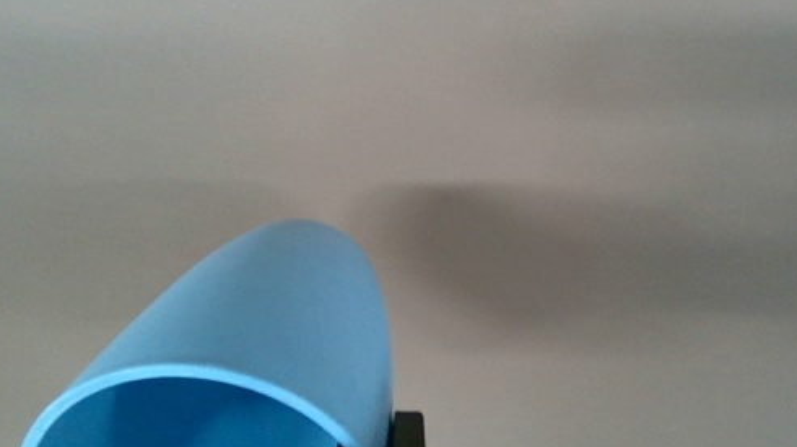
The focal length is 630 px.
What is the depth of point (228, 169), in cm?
29.7
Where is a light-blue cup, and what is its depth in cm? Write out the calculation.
Location: (252, 371)
Endpoints: (79, 378), (389, 417)
Apparent size = √((389 - 79)² + (417 - 378)²) = 312 px
Physical size ≈ 6.3 cm
Distance = focal length · physical size / apparent size = 630 · 6.3 / 312 = 12.7 cm
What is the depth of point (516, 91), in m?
0.266
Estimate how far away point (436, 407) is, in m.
0.335
